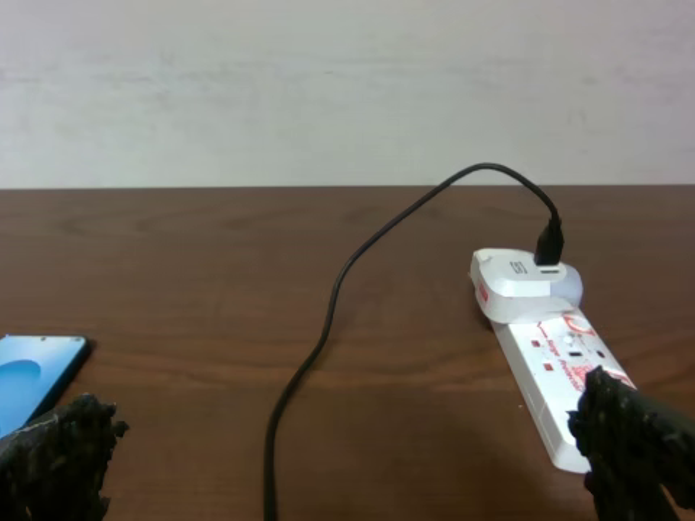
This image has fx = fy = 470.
Please estimate how far the white adapter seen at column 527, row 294 lies ahead of the gripper tips along its pointing axis.
Answer: 8.3 inches.
Please estimate the fingertips' distance from the phone.
Answer: 12.2 inches.
Are my finger tips less than 6 inches off from the black plug? True or false?
Answer: False.
Sideways adjustment for the white adapter?
Answer: 5.3 inches to the right.
